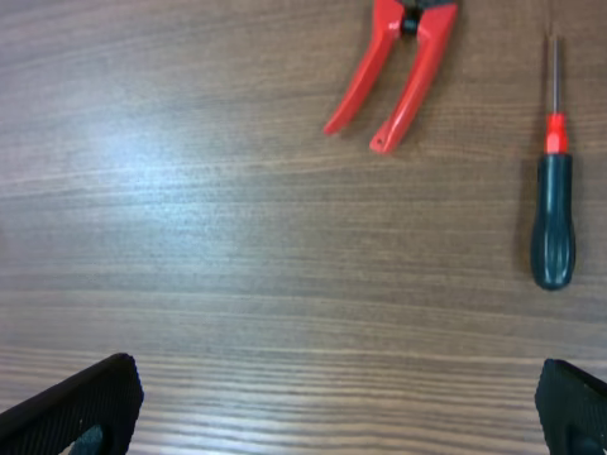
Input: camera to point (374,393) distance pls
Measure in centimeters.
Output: 25.9 cm
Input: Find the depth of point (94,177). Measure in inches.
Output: 13.0 in
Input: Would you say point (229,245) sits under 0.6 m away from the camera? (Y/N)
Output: Y
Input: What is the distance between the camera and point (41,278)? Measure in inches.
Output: 13.5 in
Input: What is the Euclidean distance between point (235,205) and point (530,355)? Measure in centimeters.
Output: 21.2 cm
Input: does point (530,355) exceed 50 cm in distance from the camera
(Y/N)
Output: N
